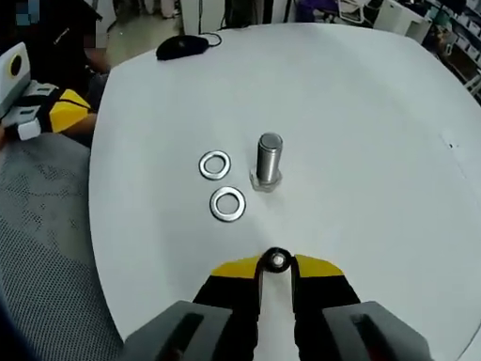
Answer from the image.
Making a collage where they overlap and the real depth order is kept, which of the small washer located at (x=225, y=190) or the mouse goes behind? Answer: The mouse.
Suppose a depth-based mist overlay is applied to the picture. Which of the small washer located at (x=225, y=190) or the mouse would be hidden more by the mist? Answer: The mouse.
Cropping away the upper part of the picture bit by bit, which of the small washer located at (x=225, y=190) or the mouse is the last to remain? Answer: The small washer.
